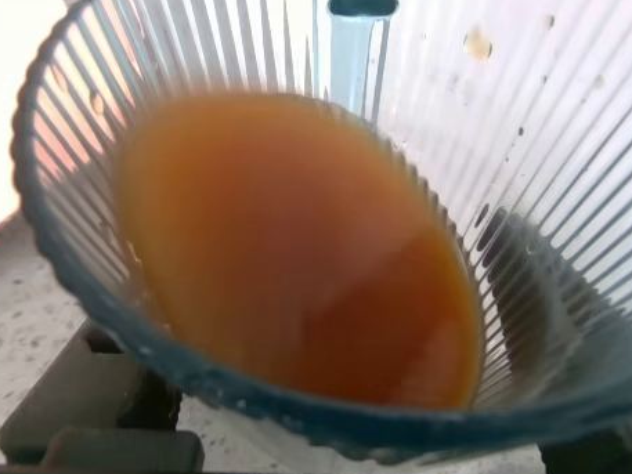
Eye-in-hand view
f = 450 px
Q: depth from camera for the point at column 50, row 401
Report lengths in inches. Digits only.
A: 3
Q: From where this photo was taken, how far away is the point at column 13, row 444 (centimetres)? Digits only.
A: 6
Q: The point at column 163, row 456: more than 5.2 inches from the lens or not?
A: No.
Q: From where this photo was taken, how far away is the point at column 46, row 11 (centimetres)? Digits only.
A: 16
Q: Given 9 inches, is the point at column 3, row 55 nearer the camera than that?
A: Yes.
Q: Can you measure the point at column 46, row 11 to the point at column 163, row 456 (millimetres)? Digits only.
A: 162
